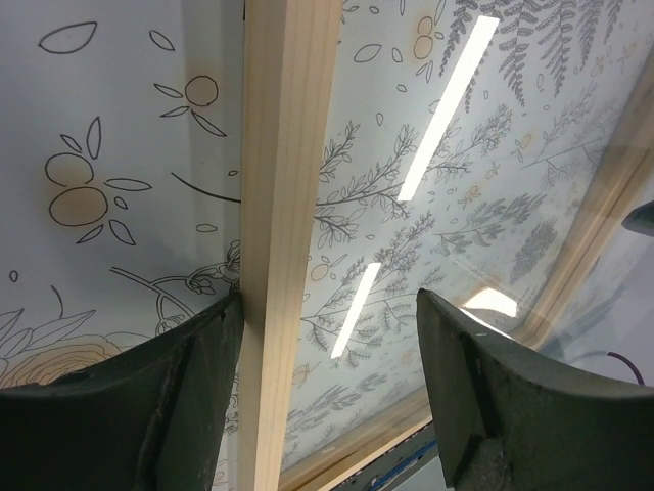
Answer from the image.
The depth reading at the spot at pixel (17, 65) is 7.9 cm.
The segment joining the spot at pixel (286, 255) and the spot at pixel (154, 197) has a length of 4.2 cm.
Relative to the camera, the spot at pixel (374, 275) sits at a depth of 19.8 cm.
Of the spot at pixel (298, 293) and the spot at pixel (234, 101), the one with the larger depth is the spot at pixel (298, 293).
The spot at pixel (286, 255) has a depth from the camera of 12.7 cm.
